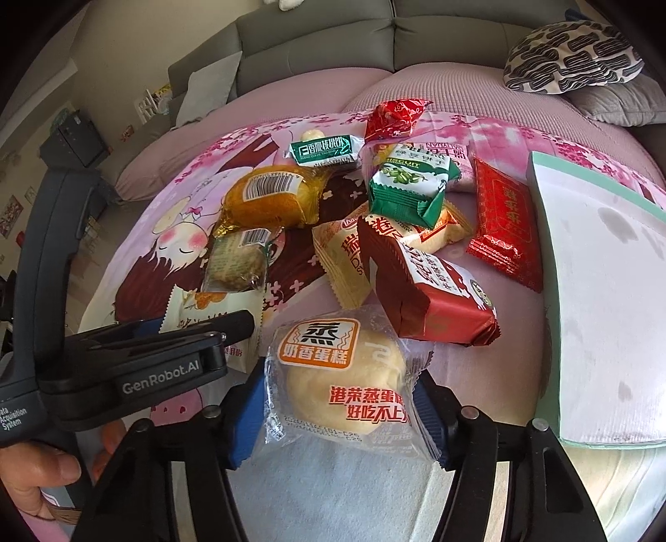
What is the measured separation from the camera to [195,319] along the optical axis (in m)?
0.166

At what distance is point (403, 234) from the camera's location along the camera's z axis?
0.468ft

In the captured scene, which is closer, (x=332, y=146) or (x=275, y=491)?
(x=275, y=491)

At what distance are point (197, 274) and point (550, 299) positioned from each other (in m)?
0.281

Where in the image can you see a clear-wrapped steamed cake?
(345, 375)

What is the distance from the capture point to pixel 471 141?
0.226m

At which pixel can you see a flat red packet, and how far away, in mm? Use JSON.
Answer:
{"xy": [505, 225], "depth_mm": 139}

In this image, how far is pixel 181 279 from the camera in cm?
22.3

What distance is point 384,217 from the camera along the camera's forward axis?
14.7 centimetres

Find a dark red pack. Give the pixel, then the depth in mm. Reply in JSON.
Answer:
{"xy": [424, 292], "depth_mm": 87}

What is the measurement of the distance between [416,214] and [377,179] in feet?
0.095

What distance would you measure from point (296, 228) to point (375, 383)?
0.158 m

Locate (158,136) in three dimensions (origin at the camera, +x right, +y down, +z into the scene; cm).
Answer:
(-117.9, -103.8, 112.8)

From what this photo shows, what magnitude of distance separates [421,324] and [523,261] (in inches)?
3.89

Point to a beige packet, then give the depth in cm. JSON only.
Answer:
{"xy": [345, 259], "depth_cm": 14.7}

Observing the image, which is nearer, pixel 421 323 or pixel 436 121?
pixel 421 323

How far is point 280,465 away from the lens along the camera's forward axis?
4.64 inches

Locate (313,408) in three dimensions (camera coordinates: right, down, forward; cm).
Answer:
(-1.0, 4.4, 9.3)

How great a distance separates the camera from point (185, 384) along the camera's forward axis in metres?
0.084

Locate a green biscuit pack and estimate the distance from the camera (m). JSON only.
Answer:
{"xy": [412, 188], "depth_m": 0.128}

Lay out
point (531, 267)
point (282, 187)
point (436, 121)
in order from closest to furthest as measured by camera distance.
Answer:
point (531, 267), point (282, 187), point (436, 121)

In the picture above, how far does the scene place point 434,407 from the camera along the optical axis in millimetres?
78
